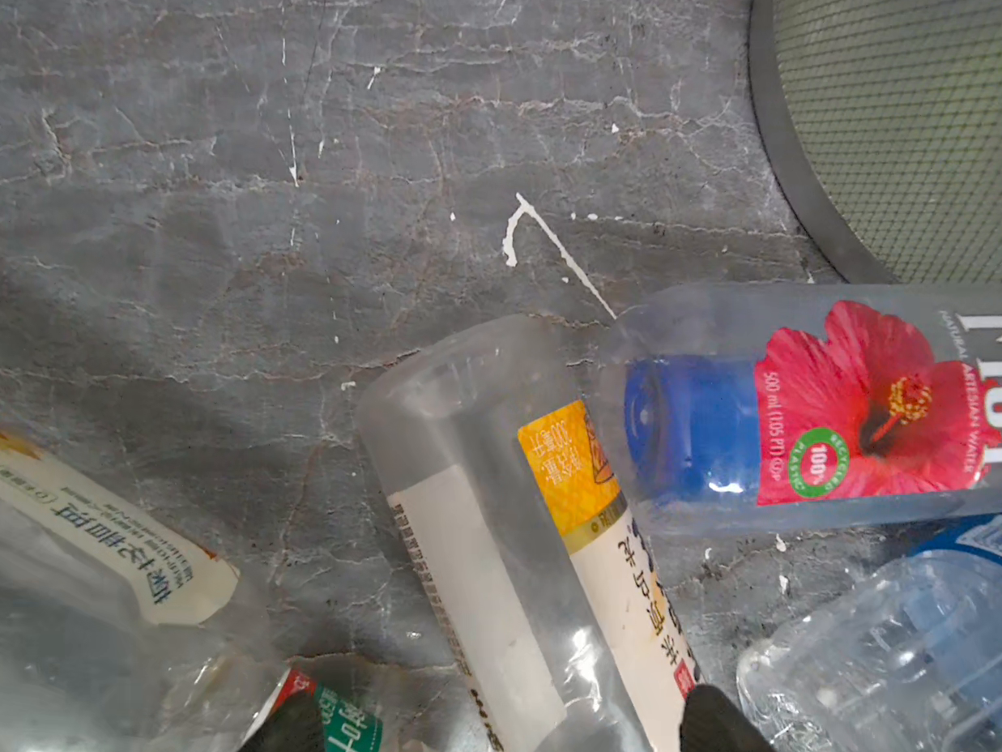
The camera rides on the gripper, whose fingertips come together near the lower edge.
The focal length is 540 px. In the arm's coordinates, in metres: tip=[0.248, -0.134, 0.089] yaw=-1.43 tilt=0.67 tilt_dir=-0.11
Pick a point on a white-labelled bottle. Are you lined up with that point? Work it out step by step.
White-labelled bottle: pixel (530, 556)
Where the gripper would land if lowered vertically: (476, 679)
Gap right in the picture ≈ 0.010 m
Gap up in the picture ≈ 0.027 m
Picture right, in the arm's axes = (cos(yaw), sin(yaw)) = (cos(-1.43), sin(-1.43)) = (0.140, -0.990)
Picture up, in the arm's axes = (-sin(yaw), cos(yaw)) = (0.990, 0.140)
Move = gap right × picture right + gap up × picture up = 0.010 × (0.140, -0.990) + 0.027 × (0.990, 0.140) = (0.028, -0.006) m
Goal = tip + move = (0.248, -0.134) + (0.028, -0.006) = (0.276, -0.140) m
Distance to move = √(0.028² + (-0.006)²) = 0.029 m
Lined up (within 0.02 m)? 0.029 ≥ 0.02, so no
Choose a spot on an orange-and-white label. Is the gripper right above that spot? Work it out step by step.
Orange-and-white label: pixel (611, 556)
Where the gripper would land if lowered vertically: (476, 679)
Gap right in the picture ≈ 0.030 m
Gap up in the picture ≈ 0.027 m
Picture right, in the arm's axes = (cos(yaw), sin(yaw)) = (cos(-1.43), sin(-1.43)) = (0.140, -0.990)
Picture up, in the arm's axes = (-sin(yaw), cos(yaw)) = (0.990, 0.140)
Move = gap right × picture right + gap up × picture up = 0.030 × (0.140, -0.990) + 0.027 × (0.990, 0.140) = (0.031, -0.026) m
Goal = tip + move = (0.248, -0.134) + (0.031, -0.026) = (0.279, -0.160) m
Distance to move = √(0.031² + (-0.026)²) = 0.040 m
Lined up (within 0.02 m)? 0.040 ≥ 0.02, so no
